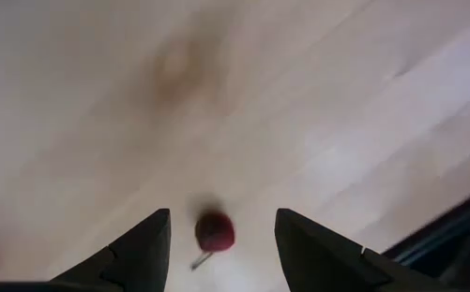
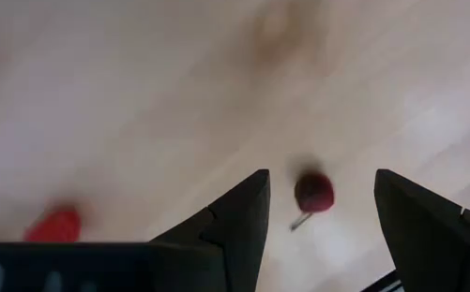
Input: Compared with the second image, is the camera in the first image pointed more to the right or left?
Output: right
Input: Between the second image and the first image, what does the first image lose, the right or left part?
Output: left
